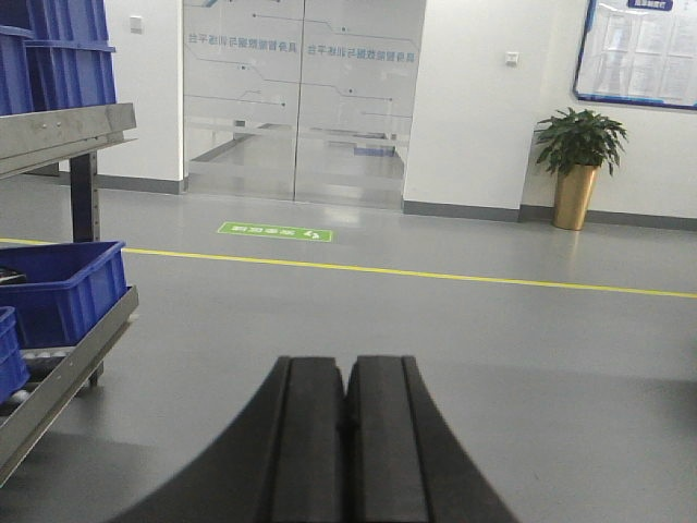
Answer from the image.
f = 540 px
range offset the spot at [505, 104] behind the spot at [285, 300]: 5.4 ft.
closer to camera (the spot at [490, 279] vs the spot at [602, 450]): The spot at [602, 450].
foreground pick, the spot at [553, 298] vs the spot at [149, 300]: The spot at [149, 300].
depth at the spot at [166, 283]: 8.3 ft.
